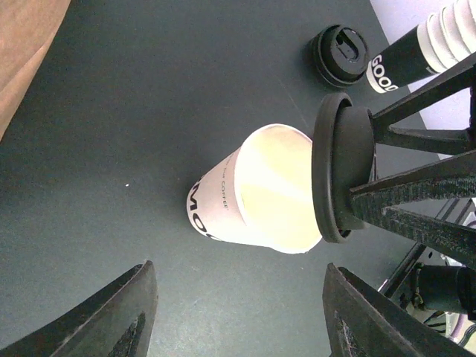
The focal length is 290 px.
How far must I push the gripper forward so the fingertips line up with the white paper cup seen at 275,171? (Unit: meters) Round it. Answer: 0.11 m
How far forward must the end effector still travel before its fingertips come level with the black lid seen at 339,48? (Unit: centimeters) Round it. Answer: 36 cm
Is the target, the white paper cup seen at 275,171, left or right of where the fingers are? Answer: right
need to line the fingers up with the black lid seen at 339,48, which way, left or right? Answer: right
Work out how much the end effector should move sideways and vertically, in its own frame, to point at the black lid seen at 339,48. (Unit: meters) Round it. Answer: right by 0.13 m, up by 0.06 m
